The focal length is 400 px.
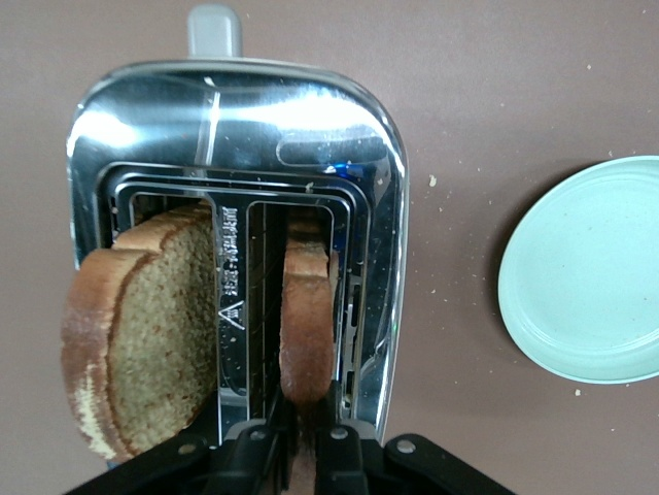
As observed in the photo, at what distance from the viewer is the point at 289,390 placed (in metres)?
0.141

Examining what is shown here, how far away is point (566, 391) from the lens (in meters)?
0.388

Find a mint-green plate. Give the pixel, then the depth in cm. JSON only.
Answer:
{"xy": [592, 270], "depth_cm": 34.5}

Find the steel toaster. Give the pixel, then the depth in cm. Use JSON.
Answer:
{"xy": [237, 113], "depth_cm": 15.7}

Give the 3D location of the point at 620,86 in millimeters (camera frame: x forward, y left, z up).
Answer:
(309, -224, 129)

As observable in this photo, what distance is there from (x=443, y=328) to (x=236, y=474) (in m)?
0.312

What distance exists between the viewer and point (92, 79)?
0.331 m

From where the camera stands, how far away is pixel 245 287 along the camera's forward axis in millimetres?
180

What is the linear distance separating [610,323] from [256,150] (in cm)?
35.9

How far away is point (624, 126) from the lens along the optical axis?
317 millimetres

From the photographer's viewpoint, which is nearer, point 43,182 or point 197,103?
point 197,103

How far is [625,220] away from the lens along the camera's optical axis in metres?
0.330

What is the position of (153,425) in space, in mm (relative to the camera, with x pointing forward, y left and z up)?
(175, 79, -77)

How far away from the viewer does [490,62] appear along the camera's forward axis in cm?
31.0

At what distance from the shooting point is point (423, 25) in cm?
30.5

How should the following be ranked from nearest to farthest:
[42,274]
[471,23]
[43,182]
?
[471,23] → [43,182] → [42,274]

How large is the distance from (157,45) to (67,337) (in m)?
0.271

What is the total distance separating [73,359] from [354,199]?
12.0 cm

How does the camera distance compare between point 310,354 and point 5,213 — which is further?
point 5,213
